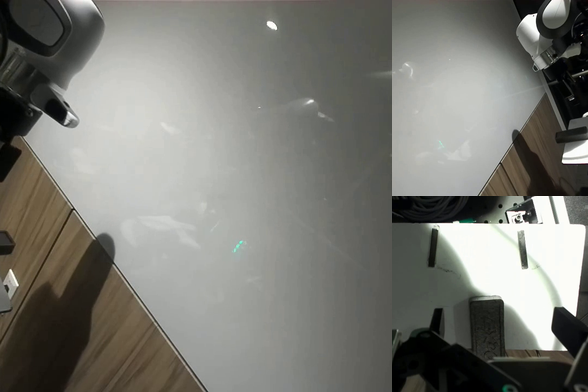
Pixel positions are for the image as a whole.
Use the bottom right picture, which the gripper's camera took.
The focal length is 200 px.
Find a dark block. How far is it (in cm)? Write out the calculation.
Position in the image: (487, 327)
Edge pixels: (470, 328), (503, 327)
Apparent size = √((503 - 470)² + (328 - 327)²) = 33 px
Real size ≈ 5.0 cm
Distance from the camera = focal length × real size / apparent size = 200 × 5.0 / 33 = 30.3 cm
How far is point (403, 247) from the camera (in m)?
0.312
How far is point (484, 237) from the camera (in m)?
0.305
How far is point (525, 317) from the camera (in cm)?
31.8
